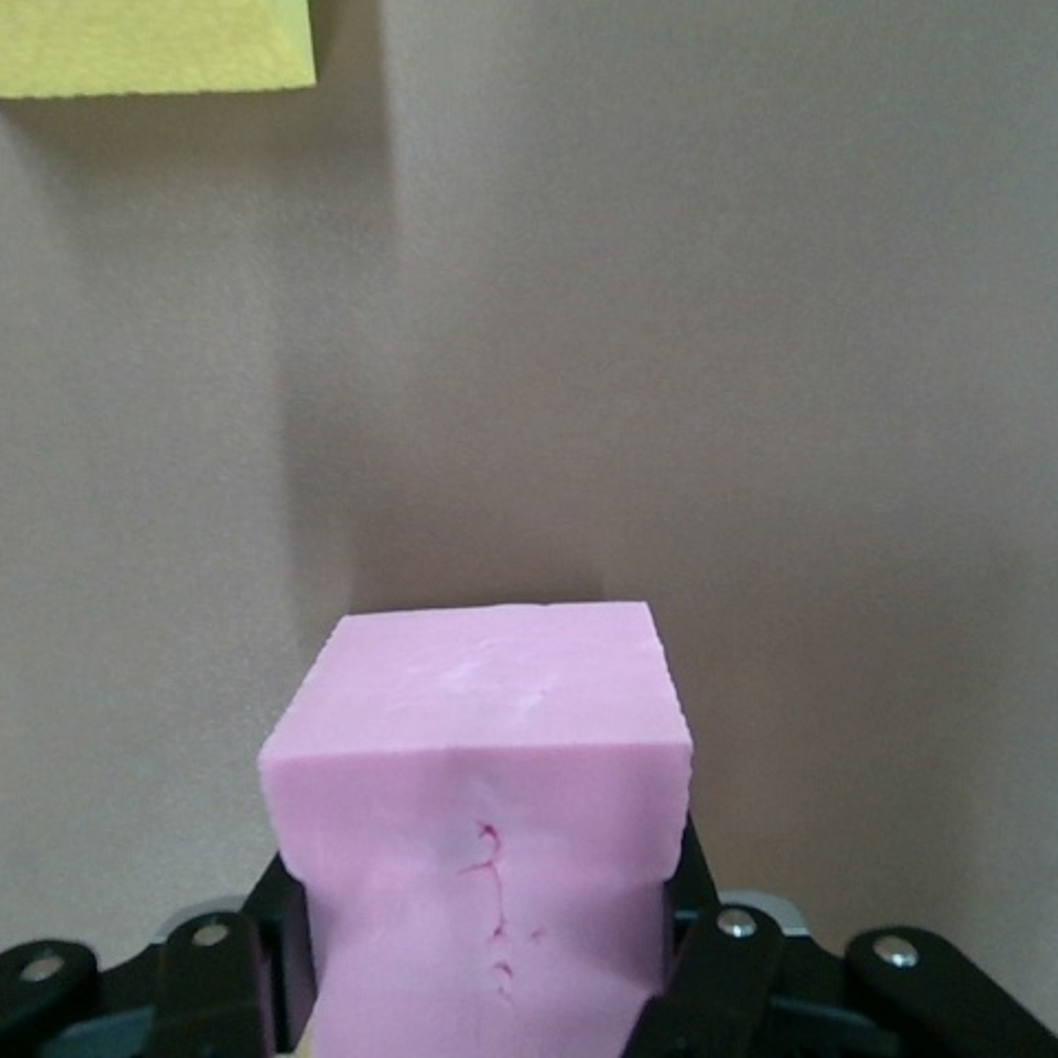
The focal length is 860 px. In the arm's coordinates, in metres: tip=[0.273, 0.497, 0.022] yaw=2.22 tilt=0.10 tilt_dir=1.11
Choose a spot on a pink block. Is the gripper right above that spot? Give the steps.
Pink block: pixel (474, 770)
Going straight down, the gripper lands at: (495, 842)
Gap right in the picture: about -0.002 m
Gap up in the picture: about 0.038 m
Picture right, in the arm's axes = (cos(yaw), sin(yaw)) = (cos(2.22), sin(2.22)) = (-0.605, 0.797)
Picture up, in the arm's axes = (-sin(yaw), cos(yaw)) = (-0.797, -0.605)
Move = gap right * picture right + gap up * picture up = -0.002 * (-0.605, 0.797) + 0.038 * (-0.797, -0.605) = (-0.029, -0.025) m
Target = tip + move = (0.273, 0.497) + (-0.029, -0.025) = (0.244, 0.472) m
Distance to move = sqrt((-0.029)^2 + (-0.025)^2) = 0.038 m
Lined up (within 0.02 m)? 0.038 >= 0.02, so no
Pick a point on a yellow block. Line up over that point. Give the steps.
Yellow block: pixel (9, 49)
Going straight down, the gripper lands at: (495, 842)
Gap right in the picture: about -0.074 m
Gap up in the picture: about 0.141 m
Picture right, in the arm's axes = (cos(yaw), sin(yaw)) = (cos(2.22), sin(2.22)) = (-0.605, 0.797)
Picture up, in the arm's axes = (-sin(yaw), cos(yaw)) = (-0.797, -0.605)
Move = gap right * picture right + gap up * picture up = -0.074 * (-0.605, 0.797) + 0.141 * (-0.797, -0.605) = (-0.068, -0.144) m
Target = tip + move = (0.273, 0.497) + (-0.068, -0.144) = (0.205, 0.353) m
Distance to move = sqrt((-0.068)^2 + (-0.144)^2) = 0.159 m
Lined up already (within 0.02 m)? 0.159 >= 0.02, so no
